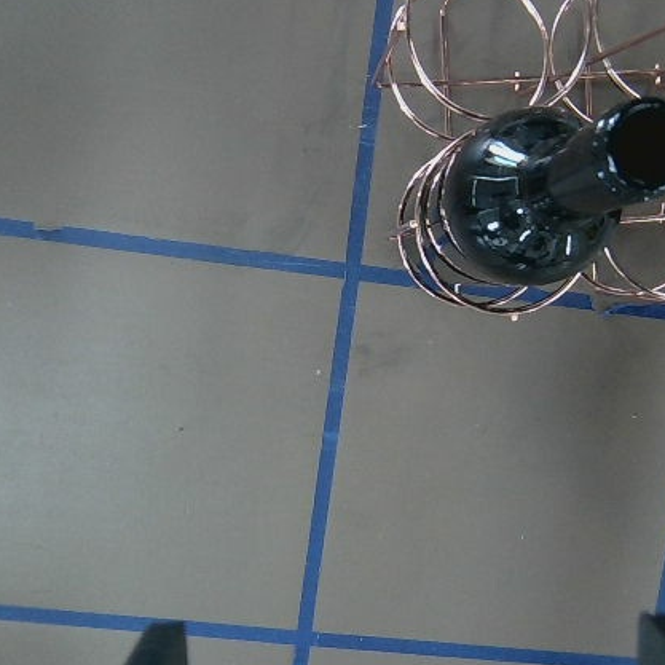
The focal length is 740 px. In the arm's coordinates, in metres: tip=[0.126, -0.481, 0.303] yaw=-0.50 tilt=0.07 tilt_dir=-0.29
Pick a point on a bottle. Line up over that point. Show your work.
Bottle: at (538, 185)
Spot straight below the gripper: (339, 416)
Error right in the picture: about 0.064 m
Error up in the picture: about 0.112 m
Picture right, in the arm's axes = (cos(yaw), sin(yaw)) = (cos(-0.50), sin(-0.50)) = (0.878, -0.479)
Picture up, in the arm's axes = (-sin(yaw), cos(yaw)) = (0.479, 0.878)
Move = error right * picture right + error up * picture up = 0.064 * (0.878, -0.479) + 0.112 * (0.479, 0.878) = (0.110, 0.068) m
Goal = tip + move = (0.126, -0.481) + (0.110, 0.068) = (0.236, -0.413) m
Length of the move = sqrt(0.110^2 + 0.068^2) = 0.129 m
Lined up to begin with (within 0.02 m)? 0.129 >= 0.02, so no
